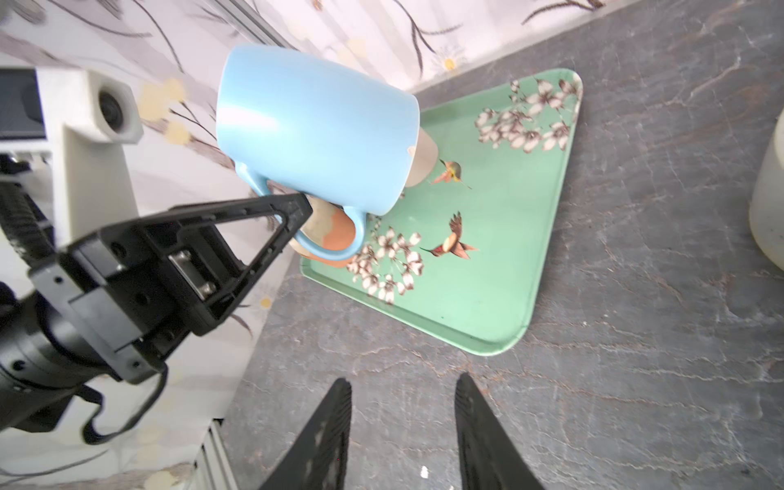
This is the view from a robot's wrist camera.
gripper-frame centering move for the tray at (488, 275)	0.094 m to the right; 0.079 m down.
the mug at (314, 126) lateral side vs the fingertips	Left.
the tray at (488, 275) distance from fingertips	0.217 m.
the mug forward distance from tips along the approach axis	0.099 m.
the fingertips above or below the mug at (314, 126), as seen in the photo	Below.
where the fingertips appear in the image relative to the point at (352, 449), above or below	Above.
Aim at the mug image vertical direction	Up.
